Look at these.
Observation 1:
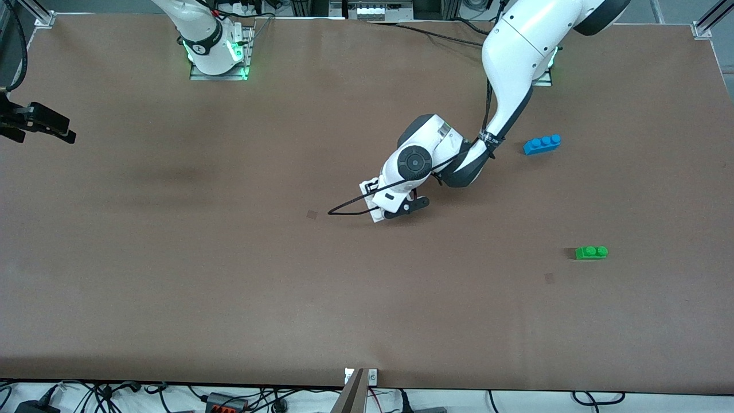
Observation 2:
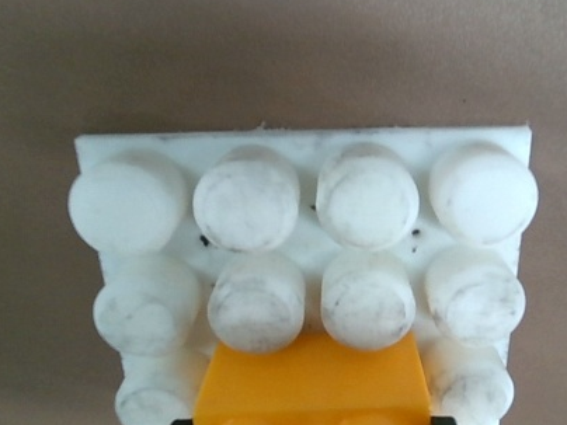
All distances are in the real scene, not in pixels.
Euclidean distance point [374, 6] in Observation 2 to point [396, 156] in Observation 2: 41mm
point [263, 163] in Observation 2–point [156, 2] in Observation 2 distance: 52mm
